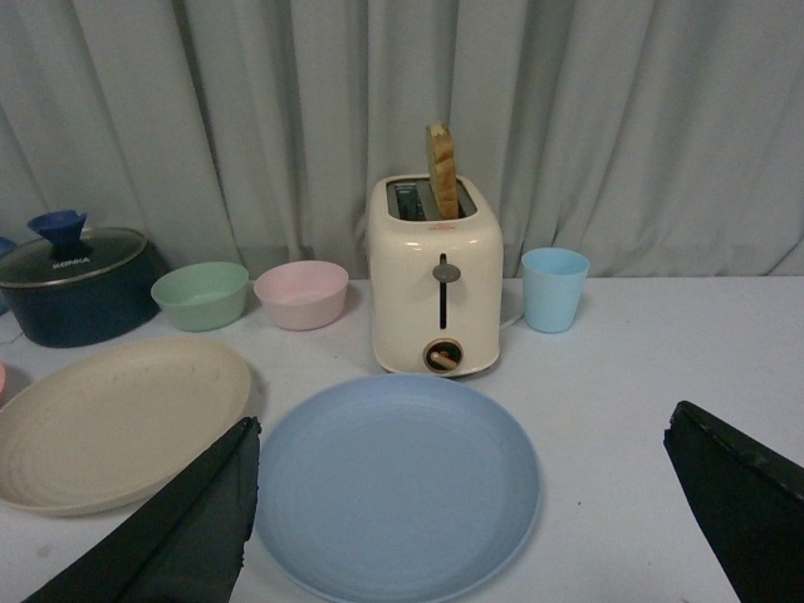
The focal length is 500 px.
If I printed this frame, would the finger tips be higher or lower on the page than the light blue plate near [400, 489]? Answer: higher
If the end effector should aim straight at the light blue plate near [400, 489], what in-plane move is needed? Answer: left by 0.4 inches; down by 10.1 inches
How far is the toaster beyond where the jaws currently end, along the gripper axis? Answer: roughly 13.2 inches
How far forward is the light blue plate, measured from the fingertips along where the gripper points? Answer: roughly 7.8 inches
